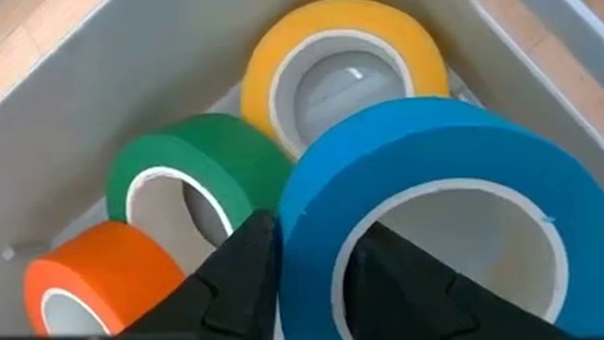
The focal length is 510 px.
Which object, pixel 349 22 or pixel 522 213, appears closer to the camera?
pixel 522 213

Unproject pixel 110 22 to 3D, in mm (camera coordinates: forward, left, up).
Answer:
(112, 44, 34)

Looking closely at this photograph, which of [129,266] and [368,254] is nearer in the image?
[368,254]

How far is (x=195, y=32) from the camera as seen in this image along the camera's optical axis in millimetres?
137

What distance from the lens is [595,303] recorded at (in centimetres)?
10.6

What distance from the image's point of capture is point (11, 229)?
165 millimetres

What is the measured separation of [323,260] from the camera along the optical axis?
0.094 meters

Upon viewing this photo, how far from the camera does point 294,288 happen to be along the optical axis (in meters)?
0.094

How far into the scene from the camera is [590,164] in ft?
0.405

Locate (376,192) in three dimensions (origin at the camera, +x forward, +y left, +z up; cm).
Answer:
(9.2, -1.3, -0.4)

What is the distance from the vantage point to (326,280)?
0.095 m

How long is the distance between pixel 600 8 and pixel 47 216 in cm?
19.3

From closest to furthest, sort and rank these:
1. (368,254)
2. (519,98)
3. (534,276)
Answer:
1. (368,254)
2. (534,276)
3. (519,98)

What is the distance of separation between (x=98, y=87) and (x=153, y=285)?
0.181ft

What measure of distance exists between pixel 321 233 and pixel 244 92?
75 mm

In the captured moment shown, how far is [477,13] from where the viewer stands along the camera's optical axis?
119mm

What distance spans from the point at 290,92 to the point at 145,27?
5.3 centimetres

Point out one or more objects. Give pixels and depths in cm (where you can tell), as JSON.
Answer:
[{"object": "blue tape roll", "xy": [458, 219]}, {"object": "grey bin", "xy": [66, 103], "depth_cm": 12.6}]
